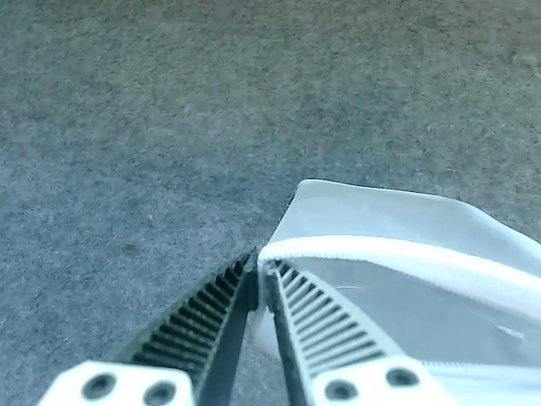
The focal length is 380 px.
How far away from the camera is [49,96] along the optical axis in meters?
0.33

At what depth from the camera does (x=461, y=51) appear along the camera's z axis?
13.08 inches

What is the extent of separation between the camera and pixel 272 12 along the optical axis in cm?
34.9

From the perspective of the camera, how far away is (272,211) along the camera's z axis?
0.29 m

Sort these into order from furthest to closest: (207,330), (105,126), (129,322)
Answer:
(105,126) → (129,322) → (207,330)

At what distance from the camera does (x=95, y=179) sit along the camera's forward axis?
0.30 m

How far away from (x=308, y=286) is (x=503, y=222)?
0.787ft

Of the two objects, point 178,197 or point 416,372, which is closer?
point 416,372

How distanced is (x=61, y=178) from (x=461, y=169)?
0.32 meters

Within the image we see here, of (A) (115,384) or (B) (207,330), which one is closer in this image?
(A) (115,384)

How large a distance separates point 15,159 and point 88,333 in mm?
155

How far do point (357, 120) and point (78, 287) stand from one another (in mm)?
250

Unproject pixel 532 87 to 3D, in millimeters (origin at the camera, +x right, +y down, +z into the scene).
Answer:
(220, -101, 320)

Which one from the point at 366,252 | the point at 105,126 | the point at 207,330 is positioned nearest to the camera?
the point at 207,330

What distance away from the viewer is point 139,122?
31.8 centimetres

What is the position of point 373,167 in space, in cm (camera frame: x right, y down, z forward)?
(8.1, -3.2, 30.2)

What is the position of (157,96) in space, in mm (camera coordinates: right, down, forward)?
(-97, -95, 325)

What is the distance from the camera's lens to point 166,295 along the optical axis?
10.85 inches

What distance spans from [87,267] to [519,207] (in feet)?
1.07

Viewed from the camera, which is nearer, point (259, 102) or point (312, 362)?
point (312, 362)

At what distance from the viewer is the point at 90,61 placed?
33.6 centimetres

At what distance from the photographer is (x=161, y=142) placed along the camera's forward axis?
31.2 centimetres

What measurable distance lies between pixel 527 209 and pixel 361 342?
0.27 metres
